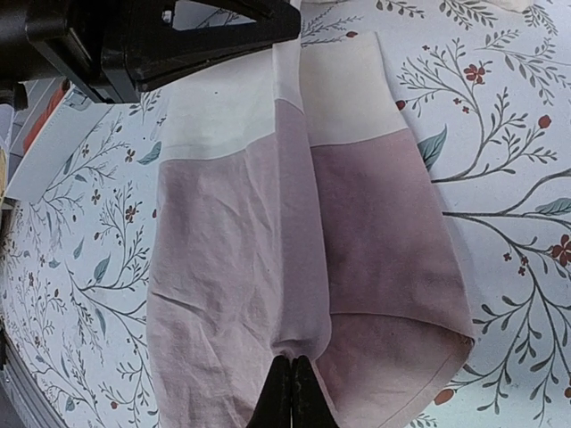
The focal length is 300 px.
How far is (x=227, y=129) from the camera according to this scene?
0.190 m

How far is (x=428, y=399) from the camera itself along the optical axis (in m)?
0.120

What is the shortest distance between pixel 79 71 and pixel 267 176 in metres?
0.110

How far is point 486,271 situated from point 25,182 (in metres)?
0.419

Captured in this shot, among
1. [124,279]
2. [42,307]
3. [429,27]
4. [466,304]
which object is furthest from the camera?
[42,307]

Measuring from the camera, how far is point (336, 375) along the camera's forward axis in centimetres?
13.8

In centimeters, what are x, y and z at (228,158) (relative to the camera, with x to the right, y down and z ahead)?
(-3.6, -3.4, 18.5)

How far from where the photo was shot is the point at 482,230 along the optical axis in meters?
0.125

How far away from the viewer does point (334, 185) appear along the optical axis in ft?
0.509

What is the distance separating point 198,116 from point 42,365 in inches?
13.62

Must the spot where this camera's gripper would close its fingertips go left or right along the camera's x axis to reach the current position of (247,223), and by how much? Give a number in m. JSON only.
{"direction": "left", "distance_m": 0.023}

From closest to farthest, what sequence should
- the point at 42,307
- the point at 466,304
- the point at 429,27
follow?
the point at 466,304
the point at 429,27
the point at 42,307

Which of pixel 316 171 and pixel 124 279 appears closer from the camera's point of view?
pixel 316 171

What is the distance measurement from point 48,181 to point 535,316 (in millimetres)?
440

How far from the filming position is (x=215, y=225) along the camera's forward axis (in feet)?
0.587

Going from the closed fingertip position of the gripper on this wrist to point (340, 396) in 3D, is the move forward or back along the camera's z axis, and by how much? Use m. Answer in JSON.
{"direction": "forward", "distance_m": 0.043}

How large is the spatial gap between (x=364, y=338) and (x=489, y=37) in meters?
0.187

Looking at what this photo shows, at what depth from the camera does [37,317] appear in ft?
0.863

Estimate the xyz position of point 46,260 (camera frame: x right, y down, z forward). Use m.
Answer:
(-0.268, 0.054, 0.264)

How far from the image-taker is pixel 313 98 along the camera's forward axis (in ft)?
0.560

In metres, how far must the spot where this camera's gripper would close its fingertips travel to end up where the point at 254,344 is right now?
0.066

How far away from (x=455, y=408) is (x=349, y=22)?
9.18 inches

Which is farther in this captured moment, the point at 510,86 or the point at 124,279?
the point at 124,279

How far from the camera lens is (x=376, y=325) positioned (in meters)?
0.137

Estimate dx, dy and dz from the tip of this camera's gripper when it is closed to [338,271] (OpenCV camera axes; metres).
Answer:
(0.024, -0.023, 0.053)

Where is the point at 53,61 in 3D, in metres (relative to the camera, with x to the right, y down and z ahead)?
(-0.076, -0.049, 0.070)

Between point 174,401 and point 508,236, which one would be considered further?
point 174,401
